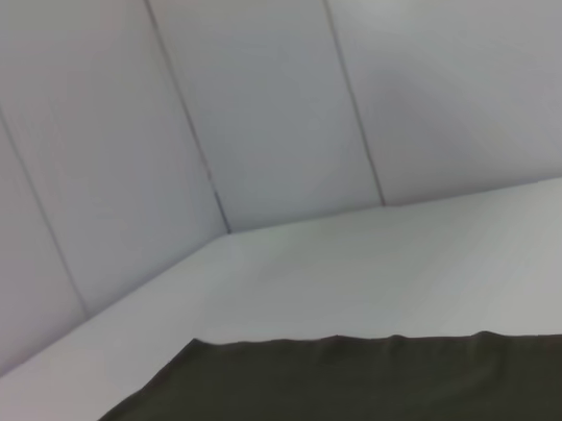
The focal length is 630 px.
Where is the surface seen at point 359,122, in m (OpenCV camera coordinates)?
(0.132, -0.149, 1.066)

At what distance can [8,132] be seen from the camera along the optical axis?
0.992m

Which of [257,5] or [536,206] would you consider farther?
[257,5]

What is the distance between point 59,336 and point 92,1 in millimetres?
587

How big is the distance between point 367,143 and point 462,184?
17.2cm

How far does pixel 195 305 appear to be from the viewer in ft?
3.066

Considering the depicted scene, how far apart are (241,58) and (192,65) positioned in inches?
4.77

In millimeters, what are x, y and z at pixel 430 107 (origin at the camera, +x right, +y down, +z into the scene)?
(232, -160, 989)

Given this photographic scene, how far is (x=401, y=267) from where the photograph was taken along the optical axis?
793 mm

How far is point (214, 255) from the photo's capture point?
1193mm

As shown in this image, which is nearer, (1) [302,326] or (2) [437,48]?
(1) [302,326]

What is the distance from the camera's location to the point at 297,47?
42.50 inches

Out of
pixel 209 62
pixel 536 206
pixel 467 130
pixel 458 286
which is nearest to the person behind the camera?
pixel 458 286

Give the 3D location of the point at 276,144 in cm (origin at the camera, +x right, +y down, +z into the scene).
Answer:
(-0.8, -12.4, 118.0)

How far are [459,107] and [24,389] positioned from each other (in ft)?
2.407

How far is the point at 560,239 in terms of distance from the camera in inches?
27.90

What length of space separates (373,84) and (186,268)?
0.477 metres

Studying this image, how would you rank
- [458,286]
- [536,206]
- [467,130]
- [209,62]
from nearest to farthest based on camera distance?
[458,286], [536,206], [467,130], [209,62]

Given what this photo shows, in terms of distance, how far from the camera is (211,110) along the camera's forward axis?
1238 mm

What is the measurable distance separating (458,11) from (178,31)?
1.775 ft

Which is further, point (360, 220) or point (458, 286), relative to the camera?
point (360, 220)

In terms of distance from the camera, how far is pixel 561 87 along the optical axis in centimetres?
87.9

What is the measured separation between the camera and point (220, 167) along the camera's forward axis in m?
1.281
